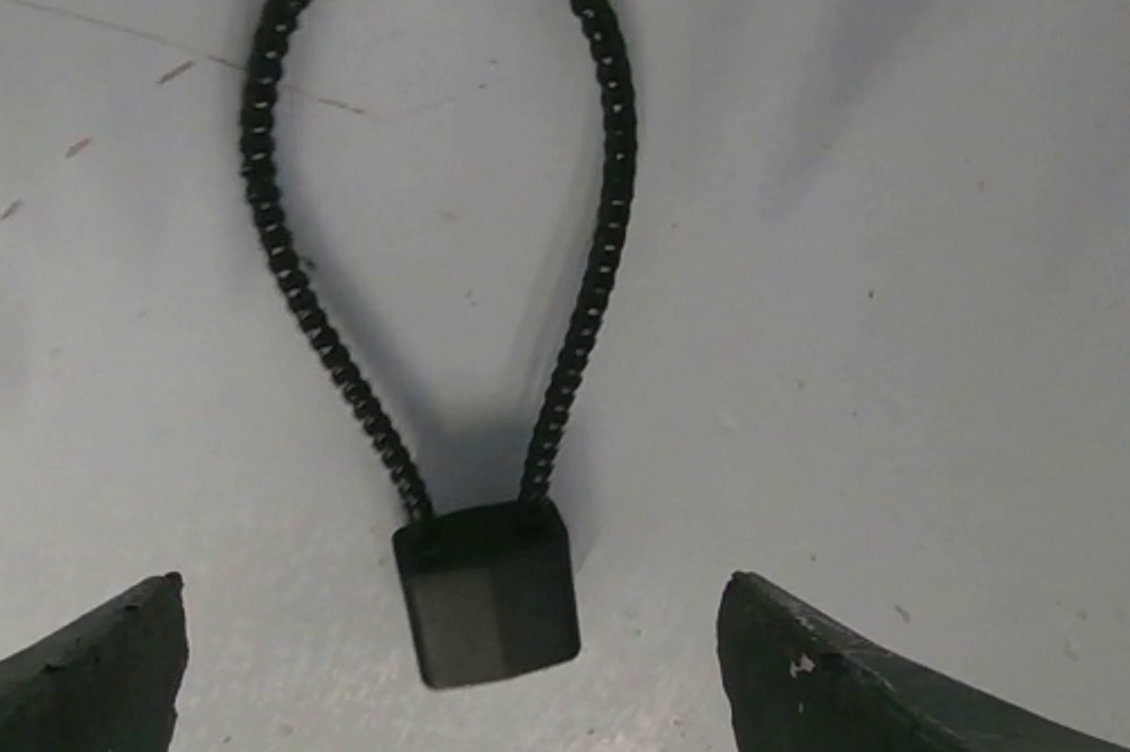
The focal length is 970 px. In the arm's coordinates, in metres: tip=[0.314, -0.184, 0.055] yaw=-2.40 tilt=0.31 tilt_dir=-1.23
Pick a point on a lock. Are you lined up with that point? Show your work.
Lock: pixel (482, 554)
Spot straight below the gripper: (425, 470)
Offset right in the image ≈ 0.009 m
Offset up in the image ≈ -0.014 m
Image right, in the arm's axes = (cos(yaw), sin(yaw)) = (cos(-2.40), sin(-2.40)) = (-0.737, -0.675)
Image up, in the arm's axes = (-sin(yaw), cos(yaw)) = (0.675, -0.737)
Move = offset right × image right + offset up × image up = 0.009 × (-0.737, -0.675) + (-0.014) × (0.675, -0.737) = (-0.016, 0.004) m
Goal = tip + move = (0.314, -0.184) + (-0.016, 0.004) = (0.298, -0.180) m
Length of the move = √((-0.016)² + 0.004²) = 0.016 m
Lined up (within 0.02 m)? 0.016 < 0.02, so yes
